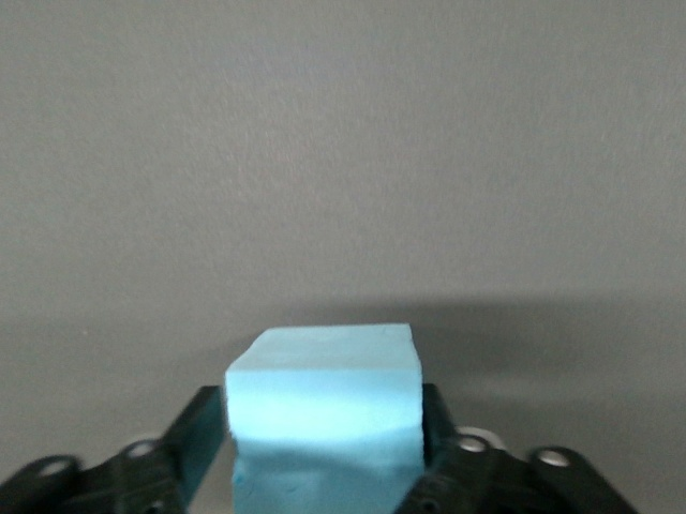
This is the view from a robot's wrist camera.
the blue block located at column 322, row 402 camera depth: 120 millimeters
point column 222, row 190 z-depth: 181 millimeters
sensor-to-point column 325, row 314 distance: 181 millimeters
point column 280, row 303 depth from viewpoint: 182 millimeters
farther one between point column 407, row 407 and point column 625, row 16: point column 625, row 16
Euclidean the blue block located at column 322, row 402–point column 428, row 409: 37 millimeters
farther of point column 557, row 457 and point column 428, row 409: point column 428, row 409
